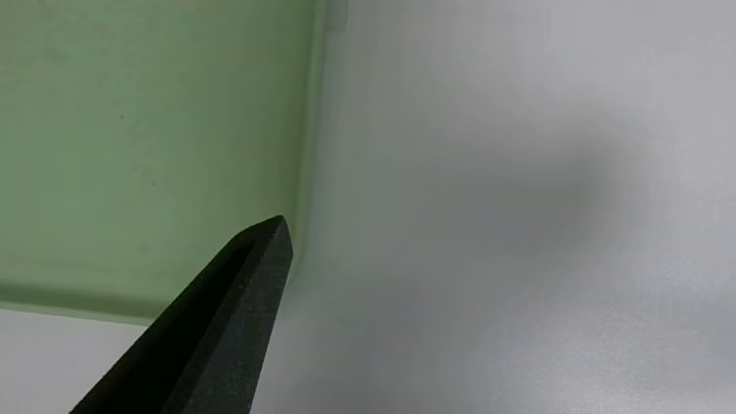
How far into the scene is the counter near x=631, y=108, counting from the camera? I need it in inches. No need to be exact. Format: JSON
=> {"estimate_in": 9}
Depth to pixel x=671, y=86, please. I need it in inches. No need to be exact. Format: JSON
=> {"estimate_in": 9}
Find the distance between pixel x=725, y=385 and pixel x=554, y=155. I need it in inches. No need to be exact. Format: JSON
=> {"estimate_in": 4}
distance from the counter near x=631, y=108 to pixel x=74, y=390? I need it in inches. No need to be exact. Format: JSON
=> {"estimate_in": 9}
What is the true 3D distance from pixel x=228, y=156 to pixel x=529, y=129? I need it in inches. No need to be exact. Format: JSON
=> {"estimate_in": 4}
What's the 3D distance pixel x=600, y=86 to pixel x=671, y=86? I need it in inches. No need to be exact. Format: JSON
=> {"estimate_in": 1}
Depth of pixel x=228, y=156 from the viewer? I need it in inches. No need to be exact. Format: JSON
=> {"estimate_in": 10}
